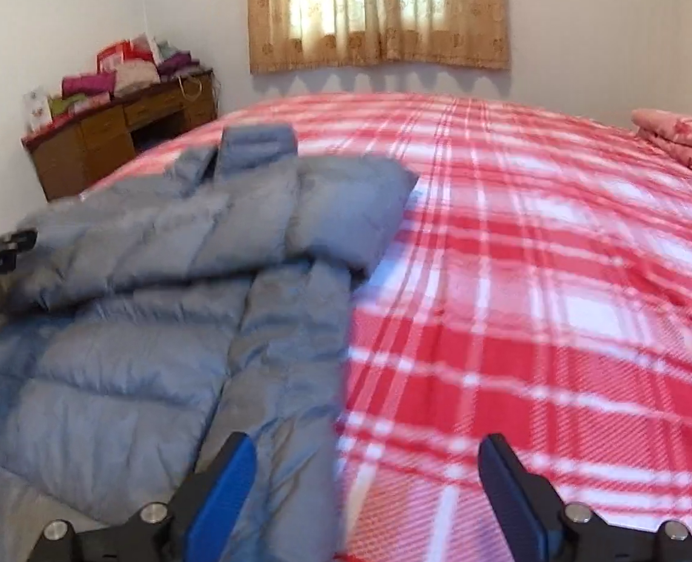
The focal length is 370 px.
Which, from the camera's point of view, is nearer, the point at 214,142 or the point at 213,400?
the point at 213,400

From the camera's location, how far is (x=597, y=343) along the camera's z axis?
0.653 feet

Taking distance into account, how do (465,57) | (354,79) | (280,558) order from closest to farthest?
1. (280,558)
2. (465,57)
3. (354,79)

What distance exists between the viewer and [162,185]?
0.49 m

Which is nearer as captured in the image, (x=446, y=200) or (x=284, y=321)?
(x=284, y=321)

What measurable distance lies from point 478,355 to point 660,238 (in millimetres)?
338

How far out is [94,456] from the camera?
0.14 m

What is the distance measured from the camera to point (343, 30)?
1.89 m

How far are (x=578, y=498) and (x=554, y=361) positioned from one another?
88mm

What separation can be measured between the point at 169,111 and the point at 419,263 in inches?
92.41

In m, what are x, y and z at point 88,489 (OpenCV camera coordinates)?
(-0.126, 0.092, 0.124)

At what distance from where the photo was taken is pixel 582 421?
0.503 feet

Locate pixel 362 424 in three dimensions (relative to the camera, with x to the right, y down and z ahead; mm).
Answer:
(7, 68, 168)

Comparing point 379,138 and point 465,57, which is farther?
point 465,57

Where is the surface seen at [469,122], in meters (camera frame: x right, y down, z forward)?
(0.277, -0.379, 0.777)

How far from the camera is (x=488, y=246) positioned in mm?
302

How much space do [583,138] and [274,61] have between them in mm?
2038

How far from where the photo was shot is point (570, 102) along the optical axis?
1.73 metres

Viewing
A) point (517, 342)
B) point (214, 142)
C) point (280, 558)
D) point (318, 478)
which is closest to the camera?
point (280, 558)

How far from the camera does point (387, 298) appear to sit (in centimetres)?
24.8

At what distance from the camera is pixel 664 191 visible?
0.47 metres

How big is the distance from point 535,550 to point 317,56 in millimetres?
2478

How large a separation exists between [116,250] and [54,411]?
183 mm
